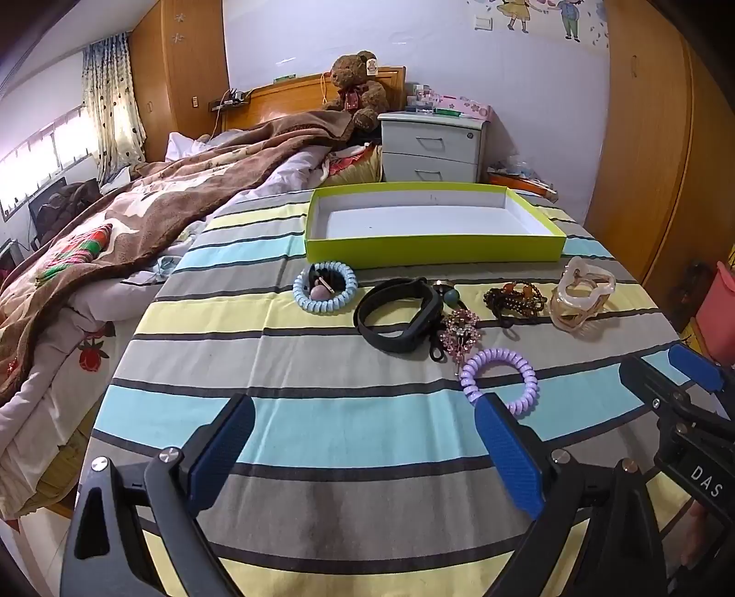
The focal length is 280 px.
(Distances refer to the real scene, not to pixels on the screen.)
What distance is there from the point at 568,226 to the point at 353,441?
42.6cm

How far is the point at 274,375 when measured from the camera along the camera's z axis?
17.7 cm

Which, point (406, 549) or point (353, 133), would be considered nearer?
point (406, 549)

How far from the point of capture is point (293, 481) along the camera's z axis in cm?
12.7

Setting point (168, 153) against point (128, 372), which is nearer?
point (128, 372)

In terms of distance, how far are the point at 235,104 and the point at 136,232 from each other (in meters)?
1.626

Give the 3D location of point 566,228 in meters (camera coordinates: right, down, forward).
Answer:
(0.302, -0.130, 0.327)

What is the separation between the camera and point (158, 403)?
158 millimetres

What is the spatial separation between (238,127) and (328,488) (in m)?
2.302

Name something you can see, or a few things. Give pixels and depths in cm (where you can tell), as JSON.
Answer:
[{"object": "brown blanket", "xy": [152, 215], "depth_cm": 55.0}, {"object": "pink jewelled brooch", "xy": [462, 334], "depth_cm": 18.6}, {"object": "brown bead bracelet", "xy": [517, 295]}, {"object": "white nightstand", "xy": [431, 146], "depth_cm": 90.6}, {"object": "black band", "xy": [397, 314]}, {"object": "blue coil hair tie", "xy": [326, 288]}]

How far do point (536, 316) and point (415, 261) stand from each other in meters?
0.121

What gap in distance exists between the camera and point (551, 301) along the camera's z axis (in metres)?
0.201

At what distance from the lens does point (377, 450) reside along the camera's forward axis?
140 mm

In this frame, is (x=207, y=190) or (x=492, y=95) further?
(x=492, y=95)

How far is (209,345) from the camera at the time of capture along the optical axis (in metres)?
0.198

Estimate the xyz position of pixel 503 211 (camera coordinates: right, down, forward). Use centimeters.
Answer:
(20.4, -15.3, 35.6)

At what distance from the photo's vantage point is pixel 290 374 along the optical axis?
17.8 cm

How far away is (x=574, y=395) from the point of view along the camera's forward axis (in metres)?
0.150
